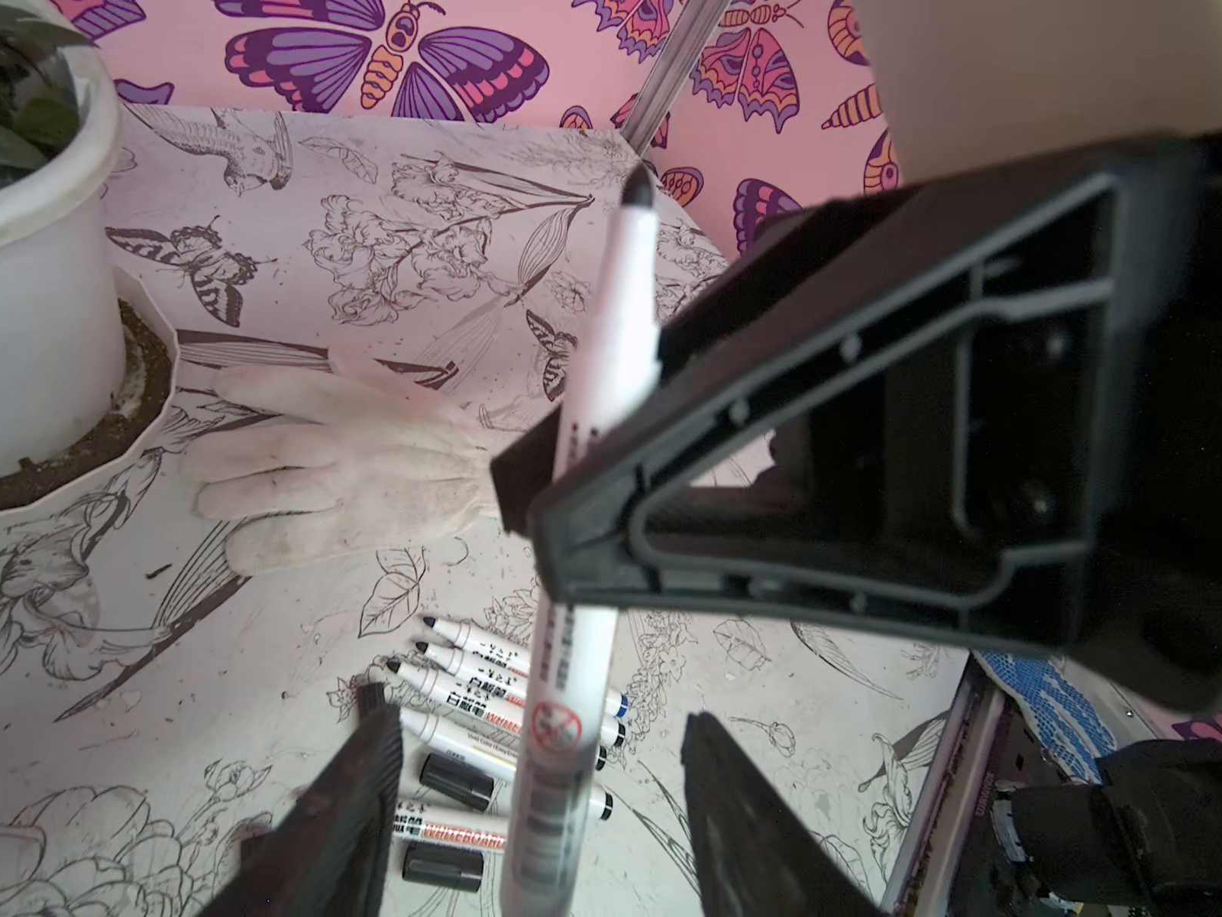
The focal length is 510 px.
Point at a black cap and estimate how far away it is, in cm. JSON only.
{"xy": [435, 864], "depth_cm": 22.7}
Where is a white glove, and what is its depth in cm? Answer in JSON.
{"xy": [374, 475], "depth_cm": 30.8}
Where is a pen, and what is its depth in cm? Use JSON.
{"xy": [613, 364], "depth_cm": 7.4}
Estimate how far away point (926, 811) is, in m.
0.37
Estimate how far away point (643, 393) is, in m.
0.08
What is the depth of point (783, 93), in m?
0.61
